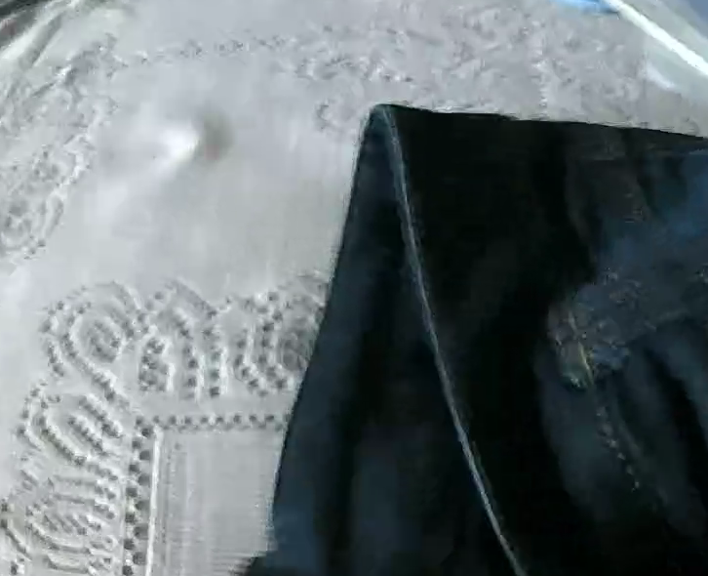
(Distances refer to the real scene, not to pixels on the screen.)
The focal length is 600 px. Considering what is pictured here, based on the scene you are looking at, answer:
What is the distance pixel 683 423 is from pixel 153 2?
303 mm

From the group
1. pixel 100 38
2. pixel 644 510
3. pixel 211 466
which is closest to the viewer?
pixel 644 510

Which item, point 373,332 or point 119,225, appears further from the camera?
point 119,225

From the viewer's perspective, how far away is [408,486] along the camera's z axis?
0.110 metres

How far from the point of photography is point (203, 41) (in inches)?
9.53

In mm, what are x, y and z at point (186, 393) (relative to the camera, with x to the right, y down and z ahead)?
(-43, 24, 146)

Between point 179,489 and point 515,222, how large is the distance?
100 millimetres

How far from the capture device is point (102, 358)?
6.12 inches

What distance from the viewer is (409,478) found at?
11.1cm

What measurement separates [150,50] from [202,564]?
215 millimetres

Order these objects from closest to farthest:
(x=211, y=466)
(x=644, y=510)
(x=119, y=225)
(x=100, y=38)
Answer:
(x=644, y=510)
(x=211, y=466)
(x=119, y=225)
(x=100, y=38)

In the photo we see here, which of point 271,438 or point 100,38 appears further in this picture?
point 100,38

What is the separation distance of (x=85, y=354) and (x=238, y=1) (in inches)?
7.22

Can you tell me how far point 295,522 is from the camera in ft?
0.364

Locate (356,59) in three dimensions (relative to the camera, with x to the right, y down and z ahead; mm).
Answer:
(-3, -87, 218)

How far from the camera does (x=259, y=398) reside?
0.142 meters

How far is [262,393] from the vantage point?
143 mm

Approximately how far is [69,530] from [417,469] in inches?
3.53

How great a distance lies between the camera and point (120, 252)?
6.93 inches

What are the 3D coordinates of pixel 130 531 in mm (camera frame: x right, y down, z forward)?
(-56, 53, 127)

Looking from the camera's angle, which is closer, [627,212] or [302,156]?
[627,212]

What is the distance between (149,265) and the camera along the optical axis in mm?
171
